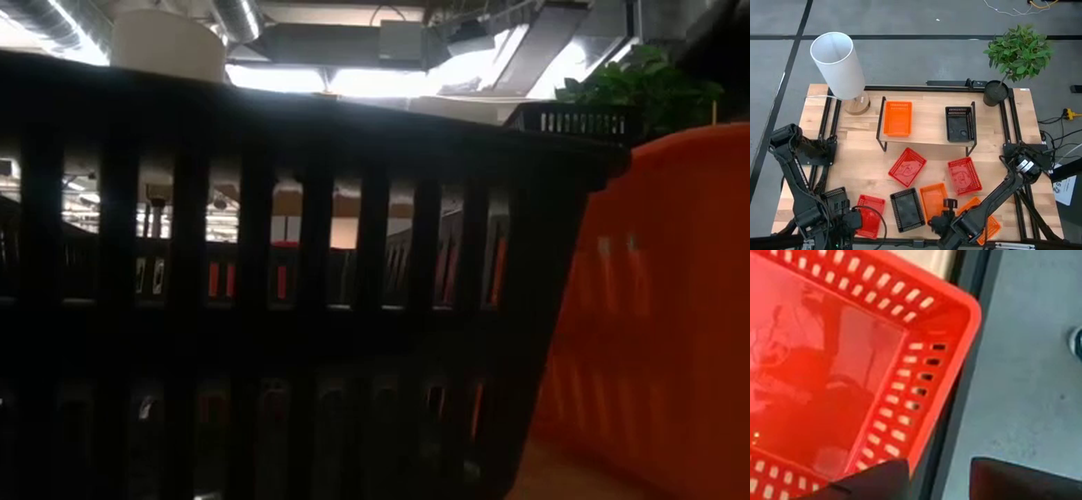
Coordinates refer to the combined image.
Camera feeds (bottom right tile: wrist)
Of the point at 968,316 and the point at 1010,340, the one nearer the lens is the point at 968,316.
The picture puts the point at 995,371 at a depth of 113.1 cm.
The point at 995,371 lies at a distance from the point at 1073,252 of about 34.2 cm.
Depth-wise, of the point at 1073,252 and the point at 786,329, the nearer is the point at 786,329.
